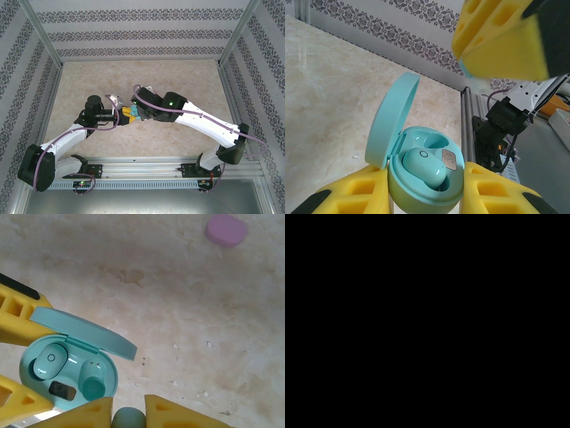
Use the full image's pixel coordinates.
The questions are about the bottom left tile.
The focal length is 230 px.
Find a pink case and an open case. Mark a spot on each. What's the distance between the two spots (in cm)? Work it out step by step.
Pink case: at (226, 229), depth ≈ 34.8 cm
Open case: at (69, 373), depth ≈ 13.5 cm
Offset across the image ≈ 25.2 cm
Depth offset = 34.8 - 13.5 = 21.3 cm
Distance = √(offset across the image² + depth offset²) = √(25.2² + 21.3²) = 33.0 cm
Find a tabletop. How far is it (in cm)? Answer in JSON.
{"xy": [185, 324], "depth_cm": 35.4}
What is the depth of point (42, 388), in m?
0.131
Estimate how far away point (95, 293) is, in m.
0.369
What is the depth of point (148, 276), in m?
0.368
